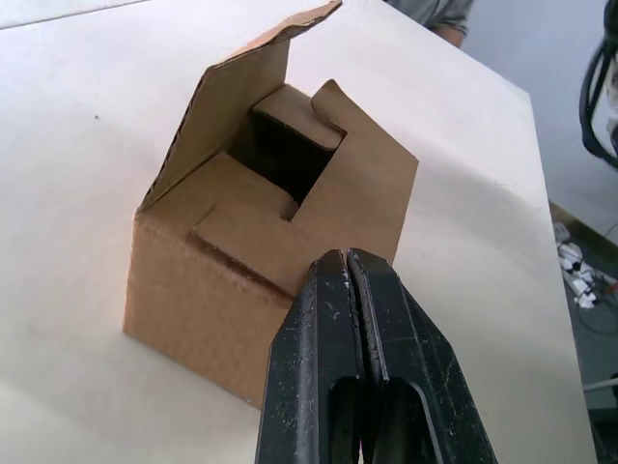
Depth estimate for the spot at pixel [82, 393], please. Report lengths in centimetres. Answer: About 11.3 centimetres
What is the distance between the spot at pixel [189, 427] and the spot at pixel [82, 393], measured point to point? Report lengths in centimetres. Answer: About 3.4 centimetres
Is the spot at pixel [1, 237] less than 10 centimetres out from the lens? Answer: Nope
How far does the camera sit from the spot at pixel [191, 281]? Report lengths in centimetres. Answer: About 9.8 centimetres
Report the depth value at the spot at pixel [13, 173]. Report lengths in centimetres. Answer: About 15.4 centimetres
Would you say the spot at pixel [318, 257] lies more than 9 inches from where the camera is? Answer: Nope
